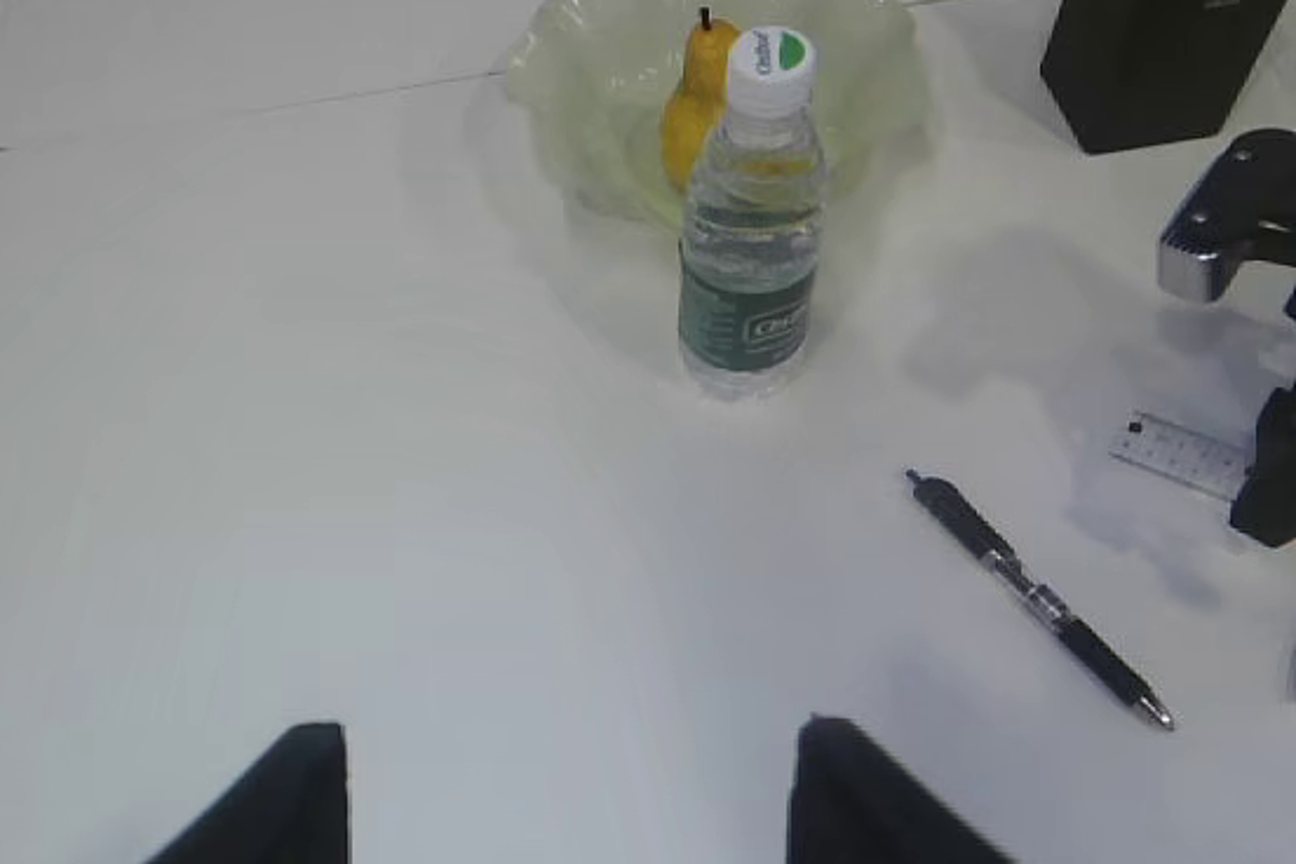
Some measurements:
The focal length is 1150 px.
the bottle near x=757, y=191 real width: 5.5 cm.
